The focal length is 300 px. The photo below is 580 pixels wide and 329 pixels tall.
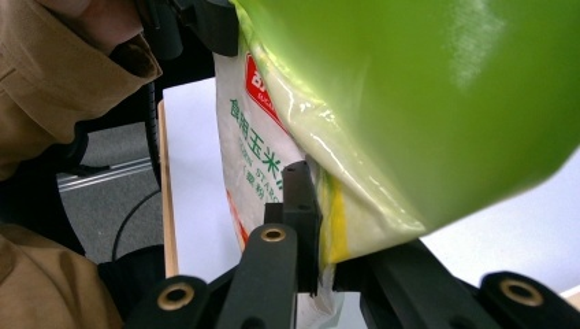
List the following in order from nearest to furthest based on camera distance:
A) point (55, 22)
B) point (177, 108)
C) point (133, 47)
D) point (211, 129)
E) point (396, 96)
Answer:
1. point (396, 96)
2. point (55, 22)
3. point (133, 47)
4. point (211, 129)
5. point (177, 108)

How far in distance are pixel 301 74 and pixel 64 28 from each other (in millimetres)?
240

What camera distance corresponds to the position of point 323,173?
0.263ft

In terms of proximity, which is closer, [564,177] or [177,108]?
[564,177]

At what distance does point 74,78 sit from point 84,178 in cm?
131.5

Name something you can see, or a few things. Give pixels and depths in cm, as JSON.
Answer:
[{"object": "bag", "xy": [411, 103], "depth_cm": 5.8}]

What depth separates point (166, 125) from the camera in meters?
0.420

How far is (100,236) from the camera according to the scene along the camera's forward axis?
3.681 feet

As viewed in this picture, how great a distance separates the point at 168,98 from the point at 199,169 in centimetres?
18.2

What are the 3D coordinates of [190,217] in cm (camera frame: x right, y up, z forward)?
(-10.1, -5.4, 30.4)

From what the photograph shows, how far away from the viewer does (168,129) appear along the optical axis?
1.351 ft

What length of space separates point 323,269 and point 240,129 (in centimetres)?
8.4

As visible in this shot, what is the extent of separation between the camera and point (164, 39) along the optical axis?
231 millimetres

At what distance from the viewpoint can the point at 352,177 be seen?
0.226 feet

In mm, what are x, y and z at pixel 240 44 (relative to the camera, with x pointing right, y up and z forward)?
(-19, 46, 115)

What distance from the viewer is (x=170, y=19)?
224 millimetres

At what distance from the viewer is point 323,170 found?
0.263 ft

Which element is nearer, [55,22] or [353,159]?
[353,159]
